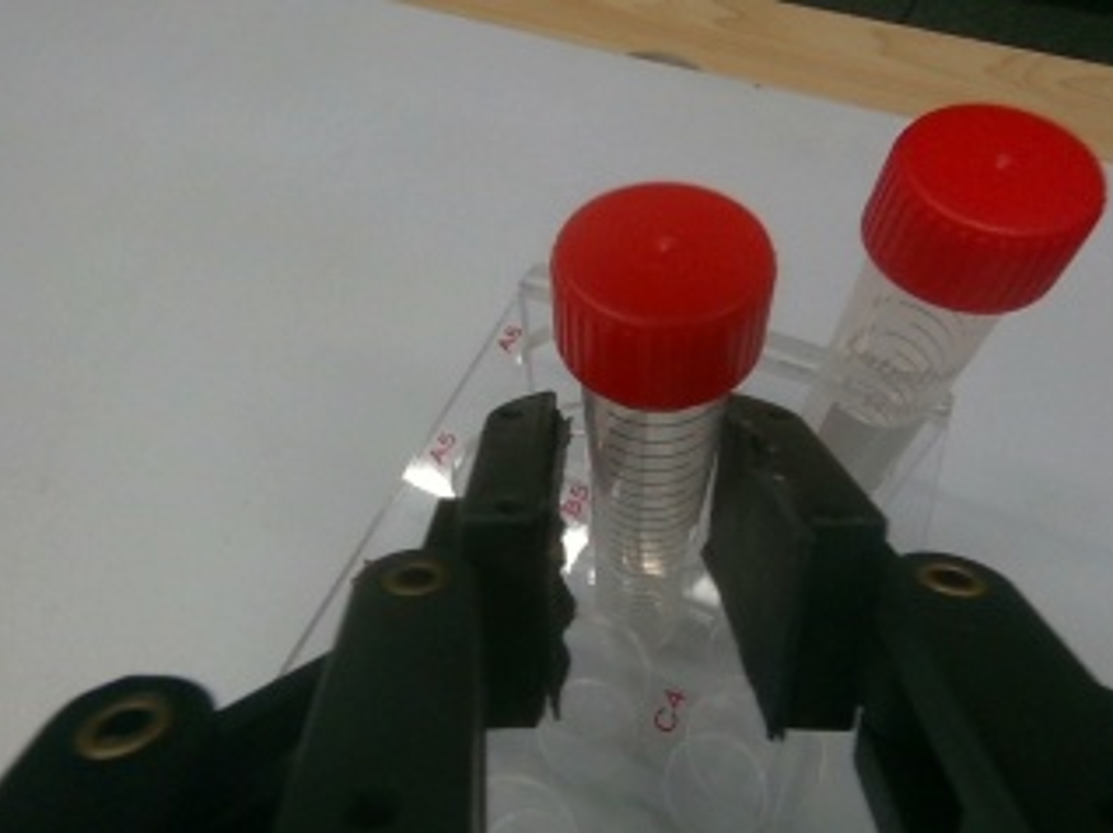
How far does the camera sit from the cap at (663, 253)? 6.0 cm.
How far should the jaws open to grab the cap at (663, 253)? 1.7 cm.
